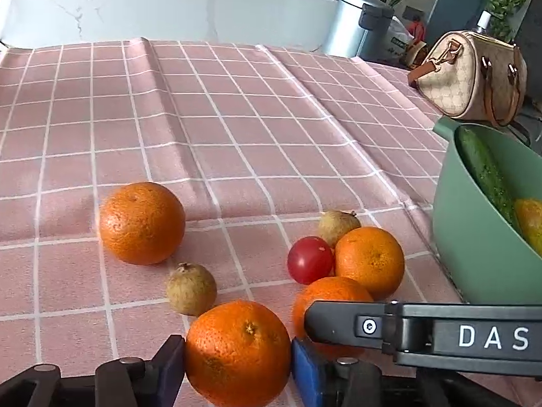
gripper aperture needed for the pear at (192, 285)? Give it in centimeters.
I'd put it at 2.5 cm.
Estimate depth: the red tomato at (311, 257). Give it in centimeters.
I'd estimate 21.3 cm.
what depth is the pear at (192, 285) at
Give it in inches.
Approximately 7.3 in.
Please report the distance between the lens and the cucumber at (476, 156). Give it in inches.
I'd estimate 9.4 in.
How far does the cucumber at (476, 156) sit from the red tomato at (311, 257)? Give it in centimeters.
Somewhere around 15.2 cm.
